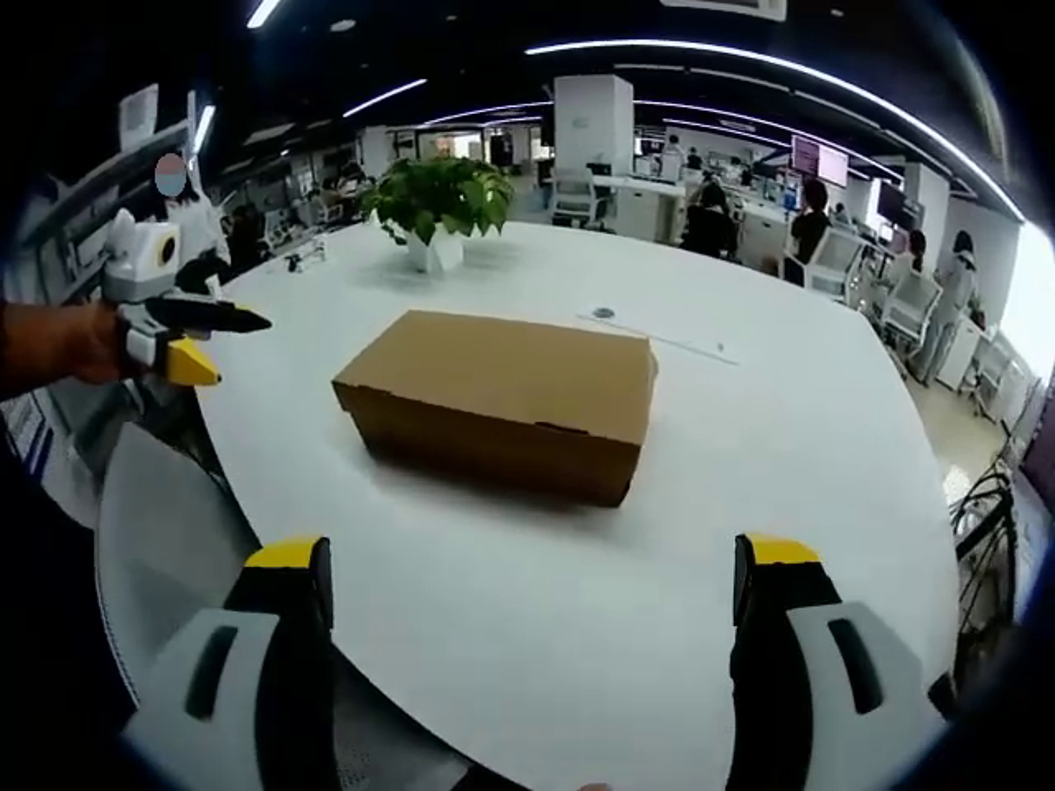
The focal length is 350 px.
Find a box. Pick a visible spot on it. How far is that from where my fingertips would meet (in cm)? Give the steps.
Where the fingertips would meet: pixel (557, 531), depth ≈ 12.8 cm
Box: pixel (525, 404), depth ≈ 27.9 cm
Forward = object depth - fingertip depth = 27.9 - 12.8 = 15.1 cm
Right of the fingertips ≈ -1.4 cm
Down from the fingertips ≈ -4.4 cm
Total distance = √(forward² + right² + down²) = √(15.1² + (-1.4)² + (-4.4)²) = 15.8 cm
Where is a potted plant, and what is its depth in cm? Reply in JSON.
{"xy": [437, 198], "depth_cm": 65.9}
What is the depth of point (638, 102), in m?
4.547
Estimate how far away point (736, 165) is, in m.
4.434
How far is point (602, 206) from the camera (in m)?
3.134
